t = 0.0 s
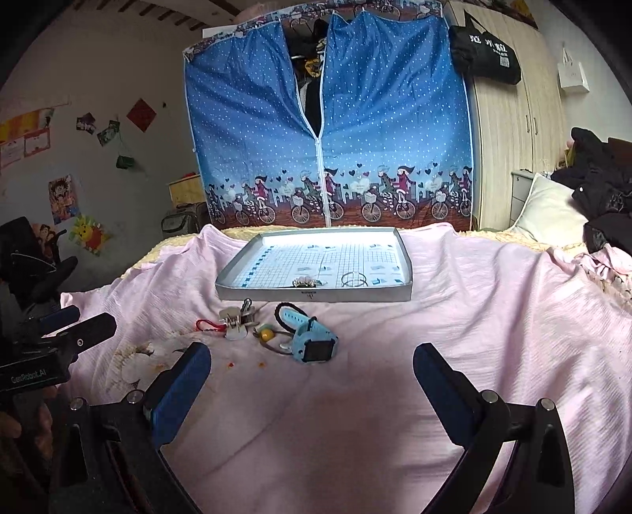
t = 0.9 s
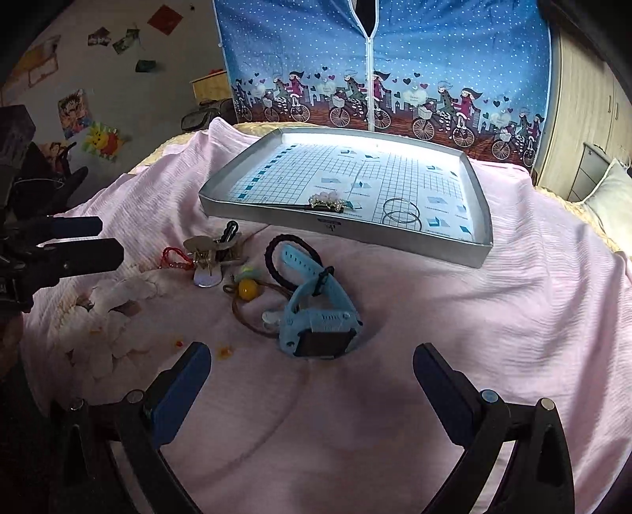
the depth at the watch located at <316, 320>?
5.7 inches
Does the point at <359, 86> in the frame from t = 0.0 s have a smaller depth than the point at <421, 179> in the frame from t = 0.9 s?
no
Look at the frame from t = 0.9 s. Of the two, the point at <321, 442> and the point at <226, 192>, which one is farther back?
the point at <226, 192>
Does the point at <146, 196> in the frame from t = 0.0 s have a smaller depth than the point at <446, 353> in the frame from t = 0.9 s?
no
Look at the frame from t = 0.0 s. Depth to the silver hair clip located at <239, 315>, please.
13.3 inches
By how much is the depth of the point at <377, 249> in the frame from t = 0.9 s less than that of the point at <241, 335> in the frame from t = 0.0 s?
3.8 inches
